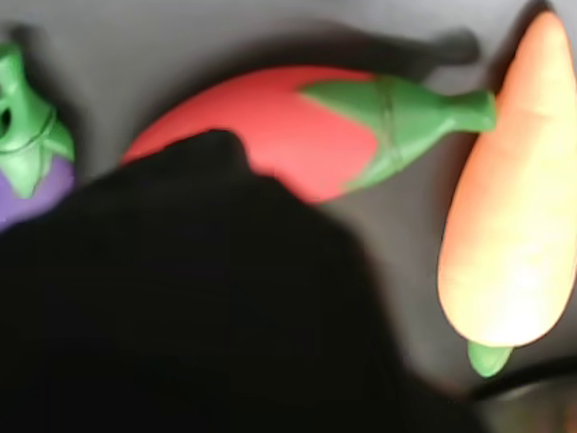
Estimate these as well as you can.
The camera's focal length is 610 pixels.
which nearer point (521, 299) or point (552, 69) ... point (552, 69)
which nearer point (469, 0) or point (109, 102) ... point (469, 0)
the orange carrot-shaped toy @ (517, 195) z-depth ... 16 centimeters
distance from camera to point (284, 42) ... 17 centimeters
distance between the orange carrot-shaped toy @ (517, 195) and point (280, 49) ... 8 centimeters
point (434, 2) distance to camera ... 15 centimeters
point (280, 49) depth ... 17 centimeters
